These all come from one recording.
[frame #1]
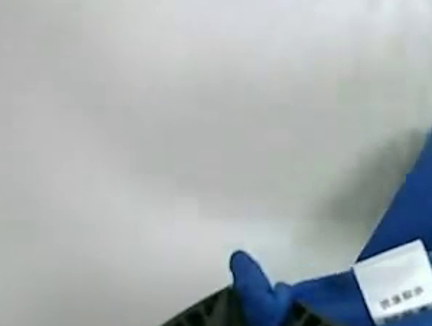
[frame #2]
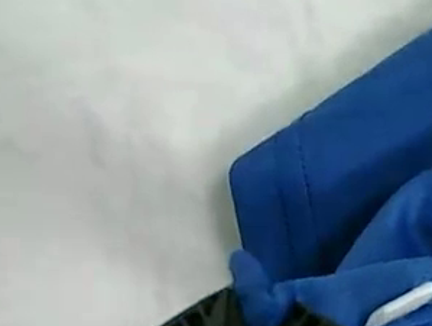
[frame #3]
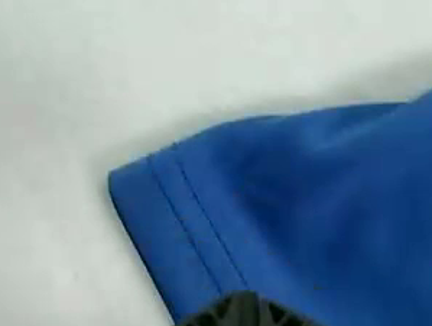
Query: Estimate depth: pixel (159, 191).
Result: 18.6 centimeters
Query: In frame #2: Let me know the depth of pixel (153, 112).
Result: 18.4 centimeters
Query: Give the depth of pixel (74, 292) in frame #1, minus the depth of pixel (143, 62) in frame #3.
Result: 4.0 centimeters
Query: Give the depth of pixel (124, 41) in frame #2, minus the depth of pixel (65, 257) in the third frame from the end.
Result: -3.8 centimeters
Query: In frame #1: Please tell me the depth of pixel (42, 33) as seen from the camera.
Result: 20.9 centimeters
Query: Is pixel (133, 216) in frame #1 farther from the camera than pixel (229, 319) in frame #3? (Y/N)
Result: Y
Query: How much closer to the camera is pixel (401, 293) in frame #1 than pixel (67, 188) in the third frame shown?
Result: 5.2 centimeters
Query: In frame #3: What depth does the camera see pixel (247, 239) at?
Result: 18.4 centimeters
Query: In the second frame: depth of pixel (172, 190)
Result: 18.6 centimeters
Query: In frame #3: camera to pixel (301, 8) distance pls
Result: 17.2 centimeters
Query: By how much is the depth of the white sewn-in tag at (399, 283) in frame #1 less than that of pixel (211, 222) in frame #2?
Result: 4.3 centimeters
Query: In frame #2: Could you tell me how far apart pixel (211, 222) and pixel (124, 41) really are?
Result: 5.4 centimeters
